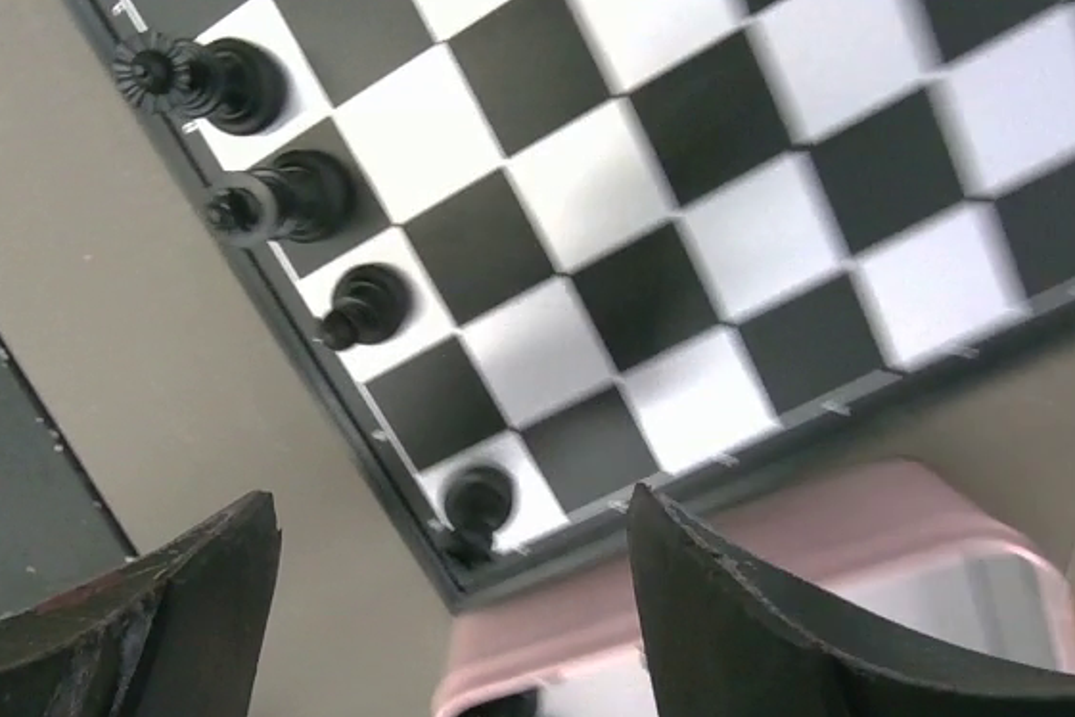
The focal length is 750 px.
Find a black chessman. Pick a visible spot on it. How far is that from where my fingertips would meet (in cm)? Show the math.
Where the fingertips would meet: pixel (454, 509), depth ≈ 14.9 cm
Black chessman: pixel (228, 83), depth ≈ 19.4 cm
Ahead = object depth − fingertip depth = 19.4 − 14.9 = 4.5 cm
Right of the fingertips ≈ -6.0 cm
Down from the fingertips ≈ -10.4 cm
Total distance = √(ahead² + right² + down²) = √(4.5² + (-6.0)² + (-10.4)²) = 12.8 cm
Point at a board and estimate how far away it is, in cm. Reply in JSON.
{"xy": [709, 200], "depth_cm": 20.8}
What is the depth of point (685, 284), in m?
0.216
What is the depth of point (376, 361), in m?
0.232
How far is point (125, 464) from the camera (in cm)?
27.5
